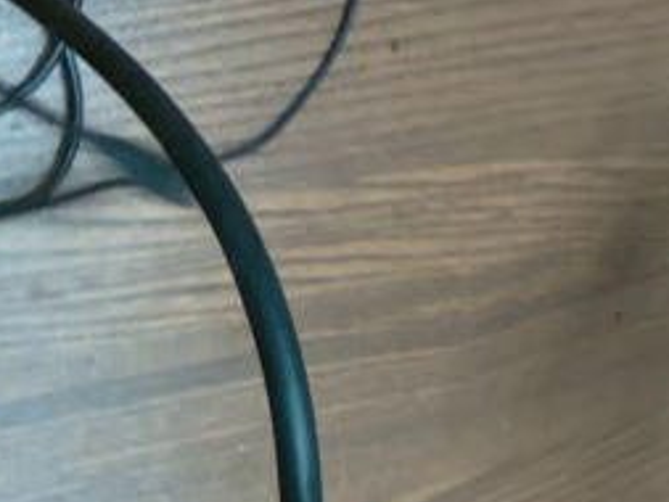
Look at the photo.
In camera coordinates, the spot at (64, 157) has a depth of 0.344 m.
The estimated depth of the spot at (442, 141) from the camera is 0.437 m.
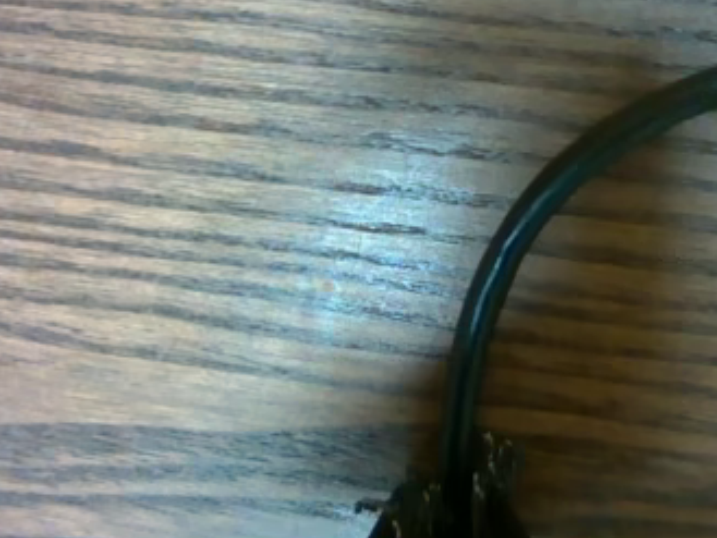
In camera coordinates, the spot at (620, 528) has a depth of 0.092 m.
The estimated depth of the spot at (199, 33) from the camera is 0.094 m.
